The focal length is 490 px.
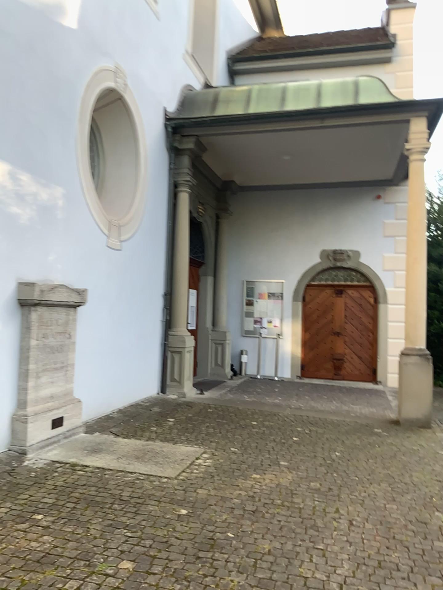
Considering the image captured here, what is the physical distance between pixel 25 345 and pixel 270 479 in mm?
2650

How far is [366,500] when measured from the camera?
3771mm

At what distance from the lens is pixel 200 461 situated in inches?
182

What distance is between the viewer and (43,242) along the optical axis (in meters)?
4.97

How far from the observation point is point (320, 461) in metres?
4.84

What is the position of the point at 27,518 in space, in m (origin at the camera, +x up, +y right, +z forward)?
(-1.49, -1.25, 3.18)

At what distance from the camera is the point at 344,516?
3.42 metres

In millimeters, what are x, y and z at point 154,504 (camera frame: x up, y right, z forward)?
(-1555, -474, 3521)

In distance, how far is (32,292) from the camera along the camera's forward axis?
4836 mm

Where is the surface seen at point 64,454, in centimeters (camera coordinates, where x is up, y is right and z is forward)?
(-155, -145, 457)

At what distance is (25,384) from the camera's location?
4.80 meters

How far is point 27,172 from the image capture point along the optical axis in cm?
473

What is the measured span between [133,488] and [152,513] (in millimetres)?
523

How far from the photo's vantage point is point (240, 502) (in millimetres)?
3635

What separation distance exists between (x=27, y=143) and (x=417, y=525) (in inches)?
181
